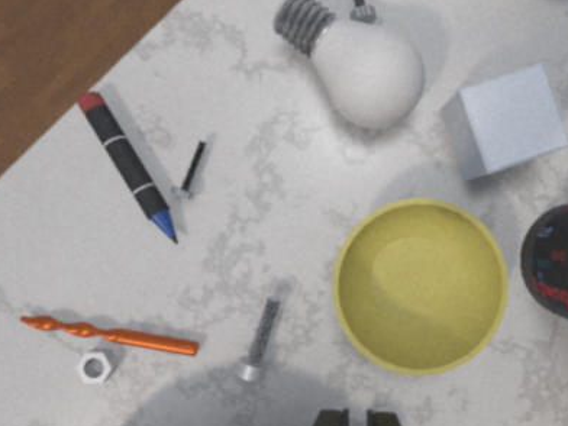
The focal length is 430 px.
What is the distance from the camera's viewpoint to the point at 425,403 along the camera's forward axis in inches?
9.08

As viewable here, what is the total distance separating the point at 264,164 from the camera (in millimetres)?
243

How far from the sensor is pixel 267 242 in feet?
0.796

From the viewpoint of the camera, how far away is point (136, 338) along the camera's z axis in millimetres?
244

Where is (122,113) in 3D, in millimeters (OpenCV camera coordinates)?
(-87, -55, 253)

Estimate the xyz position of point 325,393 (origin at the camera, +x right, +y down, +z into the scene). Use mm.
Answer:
(24, 100, 238)

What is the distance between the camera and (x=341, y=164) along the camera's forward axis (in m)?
0.237

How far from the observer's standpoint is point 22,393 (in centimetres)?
26.0

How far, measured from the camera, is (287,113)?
241 millimetres

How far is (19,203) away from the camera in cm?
26.0
